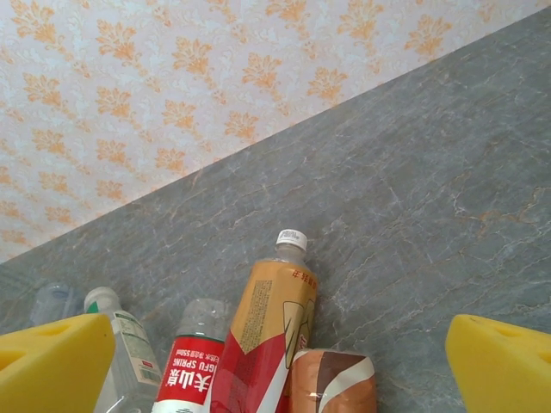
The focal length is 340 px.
What is the direct line distance between the spot at pixel (6, 190) and the spot at pixel (331, 83)? Give it in m. Leave out the unit. Answer: 0.61
What is the direct line distance between the spot at pixel (523, 132) and the spot at pixel (380, 32)? Give it in m. Leave out the unit. Answer: 0.21
What is the direct line distance between the spot at pixel (389, 133) and the spot at pixel (81, 110)? Give it in m. Leave out the unit. Answer: 0.44
Is it the spot at pixel (523, 132) or the spot at pixel (389, 133) that's closer to the camera? Answer: spot at pixel (523, 132)
Quick one: the spot at pixel (81, 110) or the spot at pixel (6, 190), which is farther out from the camera? Answer: spot at pixel (6, 190)
Estimate how far from the lens the spot at pixel (331, 83) is. Give it in m. Leave out the unit. Answer: 0.48
